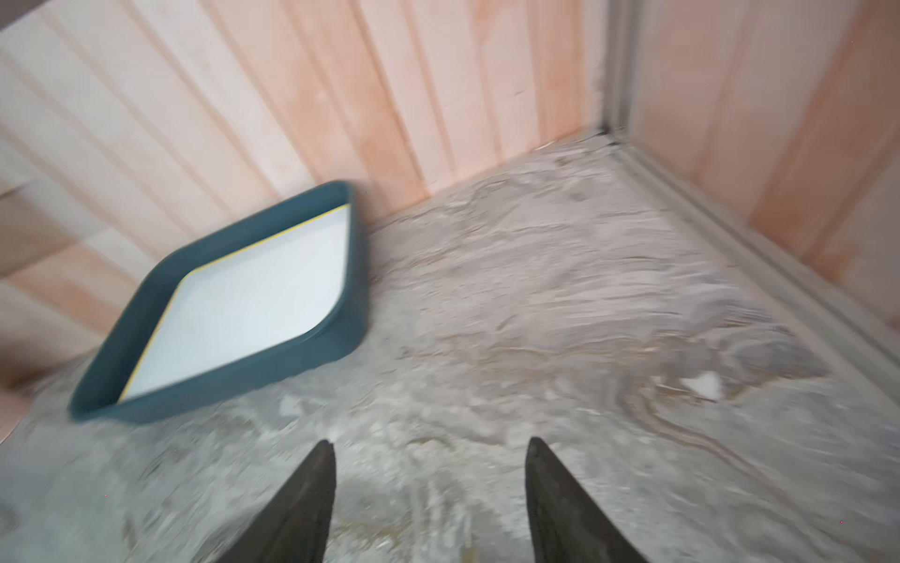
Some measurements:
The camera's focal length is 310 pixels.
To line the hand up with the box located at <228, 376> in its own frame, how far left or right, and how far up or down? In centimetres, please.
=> 20.3 centimetres left, then 13.3 centimetres down
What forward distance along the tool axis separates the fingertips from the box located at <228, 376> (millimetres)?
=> Approximately 175 millimetres
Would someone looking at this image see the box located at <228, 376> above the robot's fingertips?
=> Yes
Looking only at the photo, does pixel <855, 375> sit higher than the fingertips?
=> Yes
